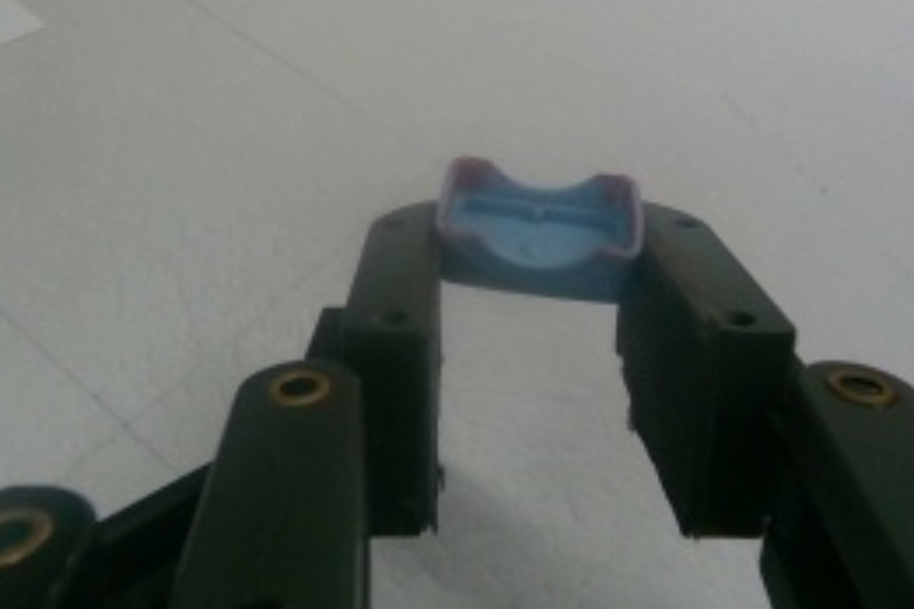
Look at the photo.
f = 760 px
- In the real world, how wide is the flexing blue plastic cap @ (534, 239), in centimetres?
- 1.1cm
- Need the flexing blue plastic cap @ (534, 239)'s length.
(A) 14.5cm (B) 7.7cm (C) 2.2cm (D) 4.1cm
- C
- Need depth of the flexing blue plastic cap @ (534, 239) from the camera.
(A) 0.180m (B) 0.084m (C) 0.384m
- B
